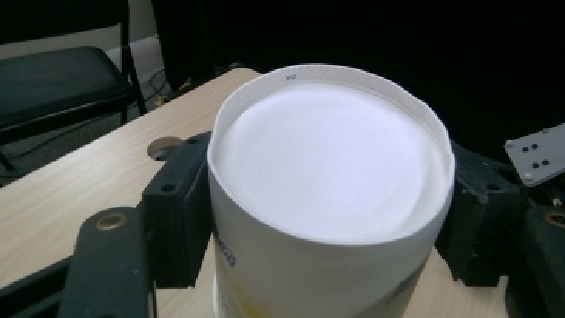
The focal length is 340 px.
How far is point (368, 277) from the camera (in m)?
0.065
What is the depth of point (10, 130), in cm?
83.7
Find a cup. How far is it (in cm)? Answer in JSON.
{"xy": [331, 159], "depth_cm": 8.3}
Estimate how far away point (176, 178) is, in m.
0.075
